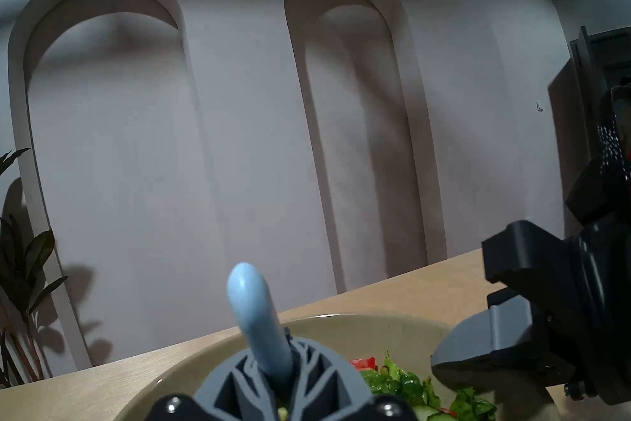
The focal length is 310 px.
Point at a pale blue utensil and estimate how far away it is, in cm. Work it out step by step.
Position in the image: (256, 326)
Edges: (242, 333), (278, 319)
Apparent size = √((278 − 242)² + (333 − 319)²) = 39 px
Actual size ≈ 1.1 cm
Distance from the camera = focal length × actual size / apparent size = 310 × 1.1 / 39 = 8.7 cm
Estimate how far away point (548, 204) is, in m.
2.585
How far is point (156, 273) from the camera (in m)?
1.485
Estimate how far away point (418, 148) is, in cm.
187.0
